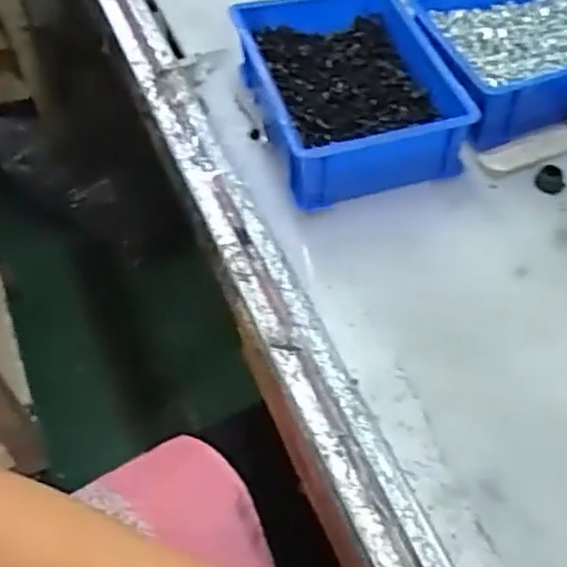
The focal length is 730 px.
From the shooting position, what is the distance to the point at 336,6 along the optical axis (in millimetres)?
645

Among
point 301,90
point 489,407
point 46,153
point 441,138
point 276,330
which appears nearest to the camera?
point 489,407

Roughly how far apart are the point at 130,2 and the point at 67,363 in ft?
2.66

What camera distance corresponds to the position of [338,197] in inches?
22.51

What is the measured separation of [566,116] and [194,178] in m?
0.32

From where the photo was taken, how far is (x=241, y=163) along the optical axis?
23.78 inches

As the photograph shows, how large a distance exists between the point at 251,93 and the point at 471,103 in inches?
7.87

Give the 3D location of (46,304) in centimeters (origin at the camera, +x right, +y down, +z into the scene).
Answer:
(-42.8, 3.7, 143.2)

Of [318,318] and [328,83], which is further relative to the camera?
[328,83]

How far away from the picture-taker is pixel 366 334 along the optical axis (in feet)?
1.63

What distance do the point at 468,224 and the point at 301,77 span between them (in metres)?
0.19

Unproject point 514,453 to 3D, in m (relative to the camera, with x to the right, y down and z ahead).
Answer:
(0.143, 0.105, 0.438)

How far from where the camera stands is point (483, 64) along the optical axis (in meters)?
0.60

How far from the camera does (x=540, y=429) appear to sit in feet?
1.46

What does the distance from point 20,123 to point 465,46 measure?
3.464 ft

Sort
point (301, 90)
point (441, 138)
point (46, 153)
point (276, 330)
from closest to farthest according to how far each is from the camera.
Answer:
point (276, 330)
point (441, 138)
point (301, 90)
point (46, 153)

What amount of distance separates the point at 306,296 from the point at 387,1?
0.945ft

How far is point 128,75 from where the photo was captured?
68.1 centimetres

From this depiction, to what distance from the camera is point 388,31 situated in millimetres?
619

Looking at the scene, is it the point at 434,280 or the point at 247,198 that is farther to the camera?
the point at 247,198

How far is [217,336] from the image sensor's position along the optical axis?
1.61m

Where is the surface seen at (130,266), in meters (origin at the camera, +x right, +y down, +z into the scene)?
(-0.306, -0.037, 1.562)

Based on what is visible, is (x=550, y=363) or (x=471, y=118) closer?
(x=550, y=363)
